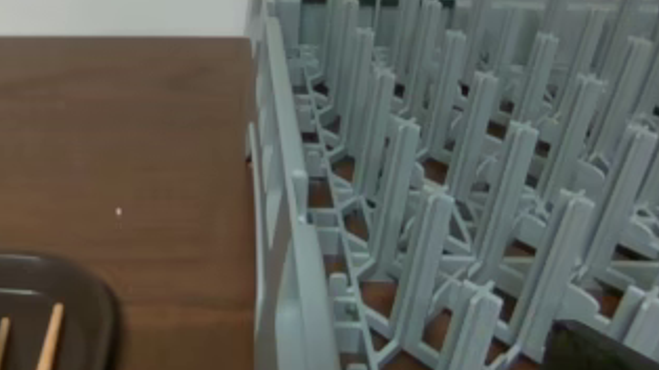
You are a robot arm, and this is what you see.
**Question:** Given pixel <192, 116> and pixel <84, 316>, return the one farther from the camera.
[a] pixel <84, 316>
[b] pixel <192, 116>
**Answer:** b

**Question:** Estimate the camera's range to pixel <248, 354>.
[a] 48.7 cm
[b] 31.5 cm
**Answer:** b

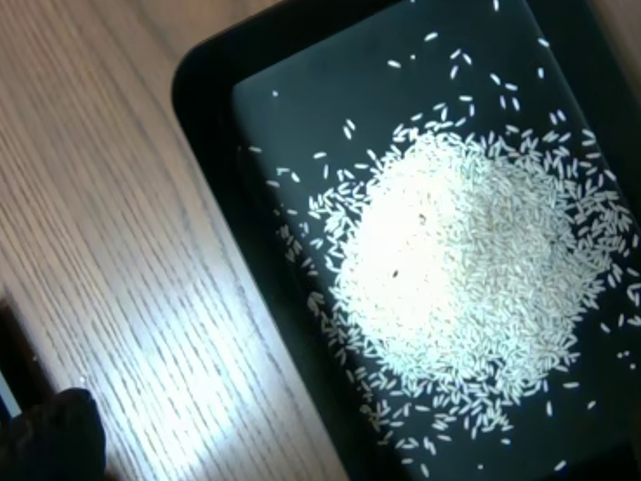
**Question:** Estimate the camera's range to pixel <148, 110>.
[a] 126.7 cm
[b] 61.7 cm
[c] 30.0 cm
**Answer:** c

